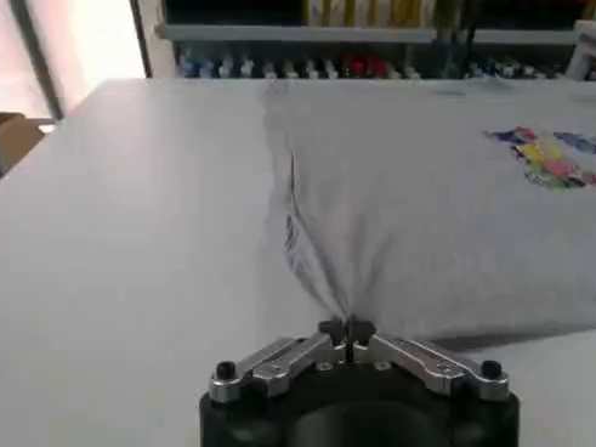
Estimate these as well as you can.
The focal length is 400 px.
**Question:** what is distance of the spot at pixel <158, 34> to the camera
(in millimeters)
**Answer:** 1249

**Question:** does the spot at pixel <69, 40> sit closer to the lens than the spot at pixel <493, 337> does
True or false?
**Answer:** false

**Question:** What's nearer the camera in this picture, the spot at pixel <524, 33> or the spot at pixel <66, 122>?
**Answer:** spot at pixel <66, 122>

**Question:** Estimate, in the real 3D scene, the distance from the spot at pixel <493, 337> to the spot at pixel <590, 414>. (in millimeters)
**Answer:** 61

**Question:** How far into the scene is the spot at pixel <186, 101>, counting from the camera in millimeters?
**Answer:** 553

